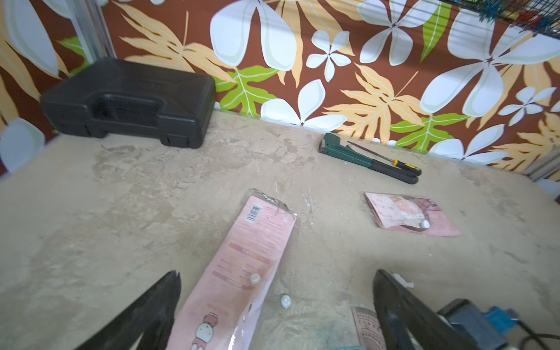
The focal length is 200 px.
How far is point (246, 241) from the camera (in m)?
0.267
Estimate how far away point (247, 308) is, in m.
0.219
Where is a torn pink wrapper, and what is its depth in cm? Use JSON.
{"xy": [216, 318], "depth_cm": 20.7}
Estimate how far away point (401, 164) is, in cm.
46.0
